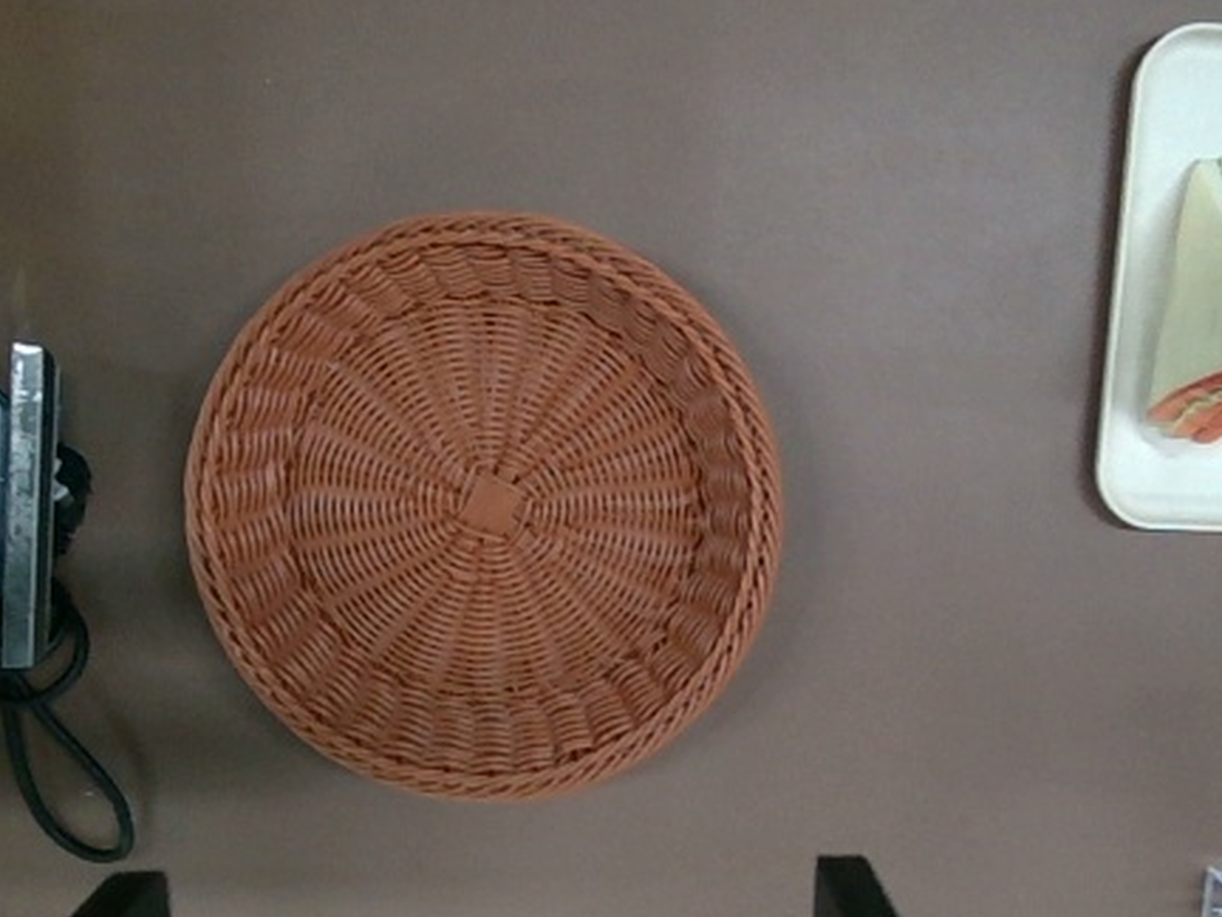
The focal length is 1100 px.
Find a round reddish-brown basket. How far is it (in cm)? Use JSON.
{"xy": [485, 493], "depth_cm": 57.9}
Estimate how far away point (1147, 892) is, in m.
0.64
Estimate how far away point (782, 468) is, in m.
0.60
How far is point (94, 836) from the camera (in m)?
0.61
